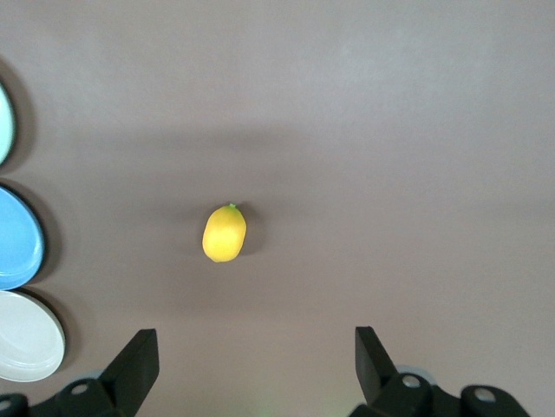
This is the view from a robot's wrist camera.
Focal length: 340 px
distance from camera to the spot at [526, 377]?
58.5 cm.
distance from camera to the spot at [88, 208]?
54.9 cm.
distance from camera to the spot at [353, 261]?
54.2 cm.
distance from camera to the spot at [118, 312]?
60.6 cm.
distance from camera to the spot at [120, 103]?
49.4 cm.
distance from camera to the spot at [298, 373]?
61.9 cm.
